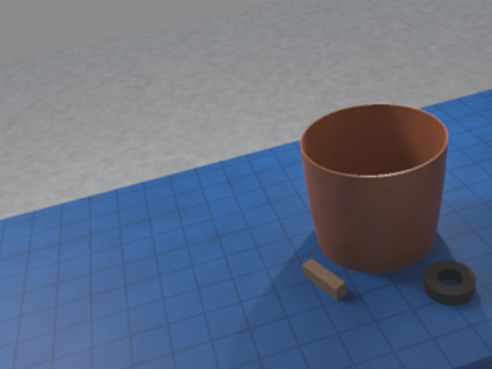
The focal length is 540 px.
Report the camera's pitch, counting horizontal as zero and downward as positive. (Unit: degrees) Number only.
33
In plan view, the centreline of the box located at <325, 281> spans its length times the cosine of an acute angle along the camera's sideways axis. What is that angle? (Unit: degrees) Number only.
54
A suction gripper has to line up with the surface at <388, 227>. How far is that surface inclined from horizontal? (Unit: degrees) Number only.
87
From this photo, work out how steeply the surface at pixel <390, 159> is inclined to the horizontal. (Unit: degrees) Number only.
87
